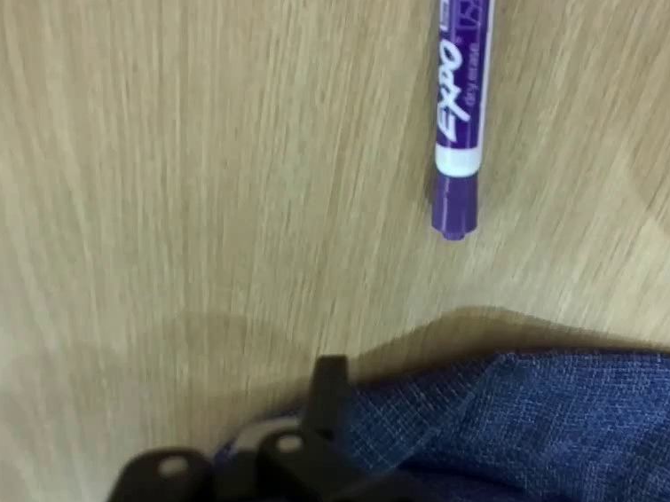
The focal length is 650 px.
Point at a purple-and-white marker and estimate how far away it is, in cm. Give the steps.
Location: (454, 209)
Edge pixels: (437, 111), (484, 113)
Apparent size = √((484 - 437)² + (113 - 111)²) = 47 px
Real size ≈ 1.7 cm
Distance = focal length · real size / apparent size = 650 · 1.7 / 47 = 23.5 cm
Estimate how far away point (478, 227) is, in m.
0.27
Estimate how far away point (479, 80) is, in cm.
22.4
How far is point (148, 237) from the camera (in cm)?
27.1
